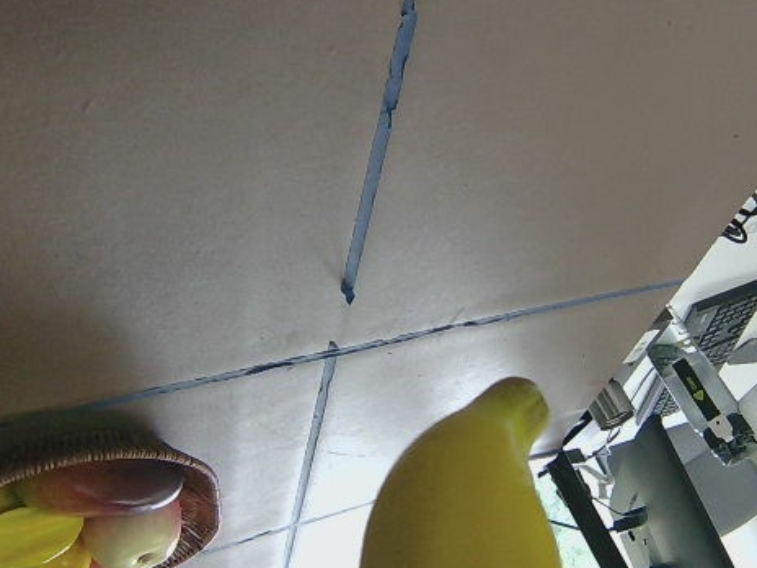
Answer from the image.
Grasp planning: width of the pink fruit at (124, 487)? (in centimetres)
4.2 centimetres.
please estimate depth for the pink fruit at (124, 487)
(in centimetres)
58.0 centimetres.
